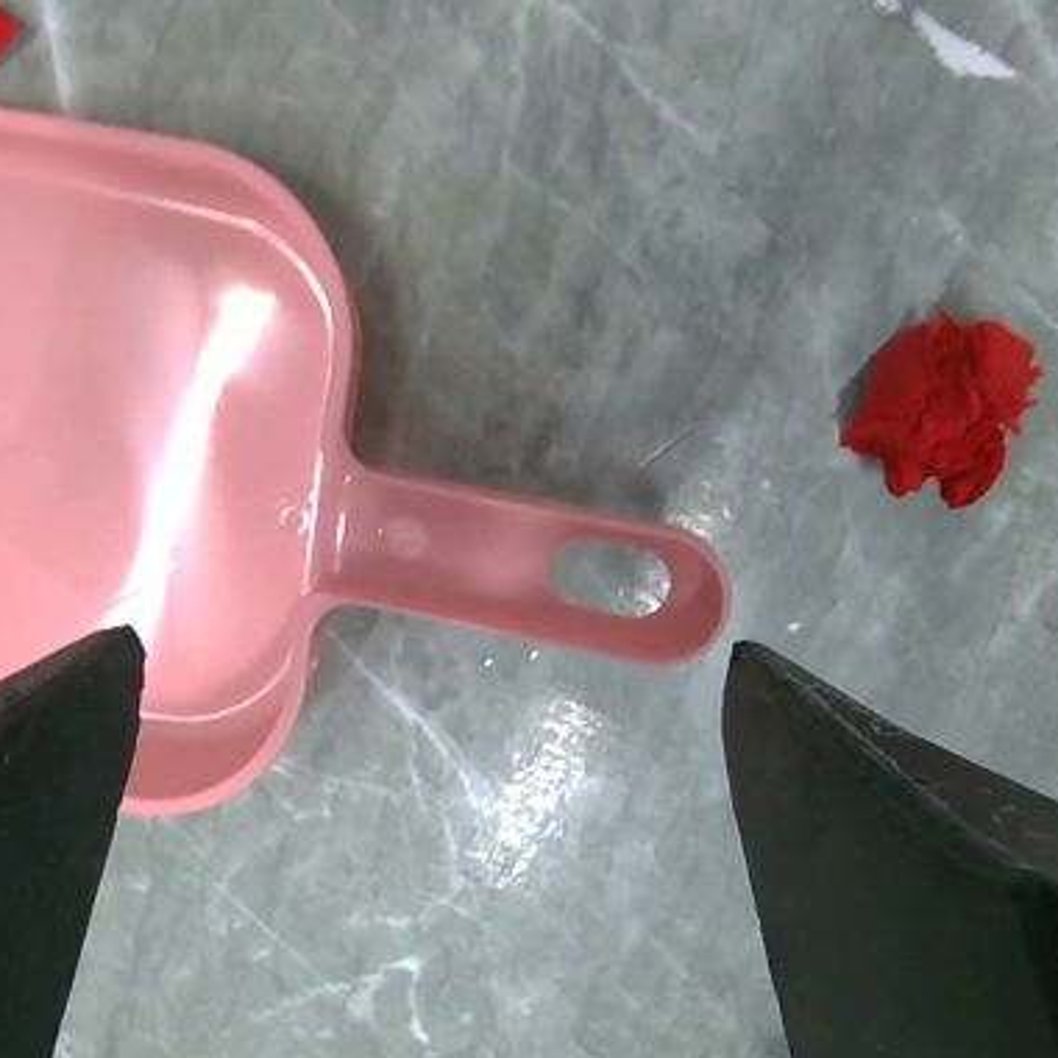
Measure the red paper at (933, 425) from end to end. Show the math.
Actual span ~ 3.8 cm
Edge pixels: (903, 494), (978, 324)
Span in the image = sqrt((978 - 903)**2 + (494 - 324)**2) = 186 px
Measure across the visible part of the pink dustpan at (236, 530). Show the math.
Actual span ~ 12.7 cm
Edge pixels: (191, 809), (291, 196)
Span in the image = sqrt((291 - 191)**2 + (809 - 196)**2) = 621 px
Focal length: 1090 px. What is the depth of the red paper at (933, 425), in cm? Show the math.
Depth = focal length * actual span / span in the image = 1090 * 3.8 / 186 = 22.3 cm
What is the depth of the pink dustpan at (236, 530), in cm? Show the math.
Depth = focal length * actual span / span in the image = 1090 * 12.7 / 621 = 22.3 cm
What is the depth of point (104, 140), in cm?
21.6
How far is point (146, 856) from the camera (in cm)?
26.6
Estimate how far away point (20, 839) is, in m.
0.113
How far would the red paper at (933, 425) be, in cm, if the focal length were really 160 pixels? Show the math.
Depth = focal length * actual span / span in the image = 160 * 3.8 / 186 = 3.3 cm
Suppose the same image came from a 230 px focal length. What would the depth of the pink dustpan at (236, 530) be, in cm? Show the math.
Depth = focal length * actual span / span in the image = 230 * 12.7 / 621 = 4.7 cm
